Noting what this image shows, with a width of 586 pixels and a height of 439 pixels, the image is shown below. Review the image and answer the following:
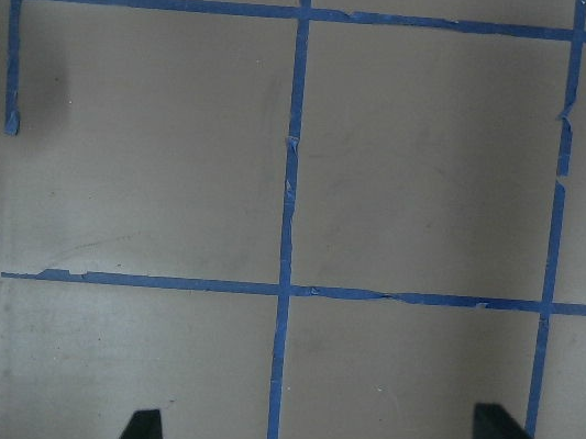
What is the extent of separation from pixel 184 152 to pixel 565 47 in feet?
1.115

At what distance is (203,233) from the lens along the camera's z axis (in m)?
0.443

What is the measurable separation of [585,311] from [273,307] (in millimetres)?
282

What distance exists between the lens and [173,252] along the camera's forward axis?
0.443 m

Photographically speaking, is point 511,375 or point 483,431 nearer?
point 483,431

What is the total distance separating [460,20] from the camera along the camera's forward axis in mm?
438

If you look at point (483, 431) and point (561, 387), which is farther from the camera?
point (561, 387)

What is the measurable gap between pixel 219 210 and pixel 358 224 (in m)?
0.123

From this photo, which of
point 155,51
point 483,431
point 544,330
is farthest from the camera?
point 544,330

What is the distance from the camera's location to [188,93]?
433mm

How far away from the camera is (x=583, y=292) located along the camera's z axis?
46.1cm

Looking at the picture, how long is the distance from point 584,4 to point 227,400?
465 millimetres

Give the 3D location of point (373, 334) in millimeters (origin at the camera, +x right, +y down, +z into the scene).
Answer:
(72, 103, 456)

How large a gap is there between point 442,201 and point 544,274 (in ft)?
0.377

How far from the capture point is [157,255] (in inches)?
17.42

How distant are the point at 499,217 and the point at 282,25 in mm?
252

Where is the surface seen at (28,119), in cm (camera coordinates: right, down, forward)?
(-22.6, -8.6, 42.9)

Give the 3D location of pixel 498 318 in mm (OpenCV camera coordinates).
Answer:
(185, 90, 460)

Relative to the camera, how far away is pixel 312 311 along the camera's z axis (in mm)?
452

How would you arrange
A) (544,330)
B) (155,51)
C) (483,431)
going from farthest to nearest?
(544,330) → (155,51) → (483,431)

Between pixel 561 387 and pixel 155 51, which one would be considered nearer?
pixel 155 51

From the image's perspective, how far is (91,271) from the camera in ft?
1.447

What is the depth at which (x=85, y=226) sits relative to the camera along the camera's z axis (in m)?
0.438
